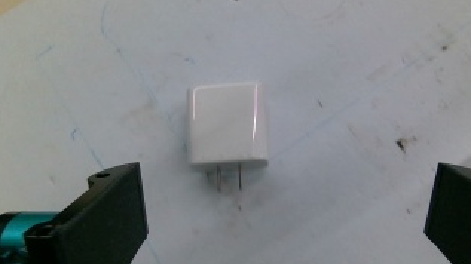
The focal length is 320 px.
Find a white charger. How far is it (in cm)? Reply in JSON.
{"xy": [229, 123], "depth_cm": 18.1}
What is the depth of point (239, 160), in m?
0.179
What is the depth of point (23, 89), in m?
0.223
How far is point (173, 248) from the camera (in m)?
0.197
